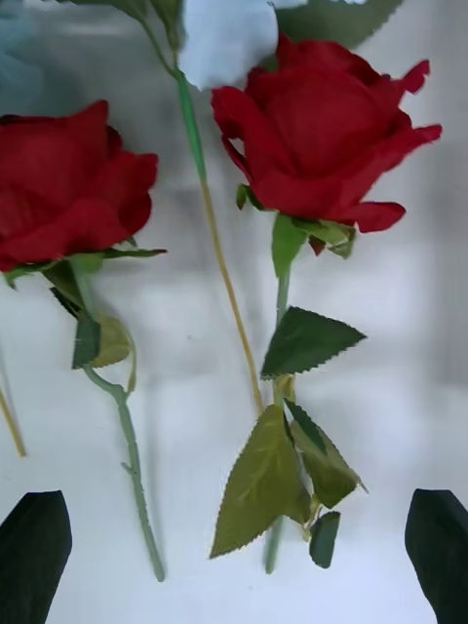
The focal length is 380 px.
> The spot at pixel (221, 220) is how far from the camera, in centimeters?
It's about 20.6 cm away.
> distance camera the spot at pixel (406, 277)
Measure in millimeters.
Its depth is about 207 mm.
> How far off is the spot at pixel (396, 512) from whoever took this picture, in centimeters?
I'd estimate 25.2 cm.
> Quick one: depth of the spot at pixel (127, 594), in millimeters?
Roughly 292 mm.
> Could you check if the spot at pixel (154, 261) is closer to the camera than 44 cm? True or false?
True
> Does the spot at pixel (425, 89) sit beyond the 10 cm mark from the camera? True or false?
True
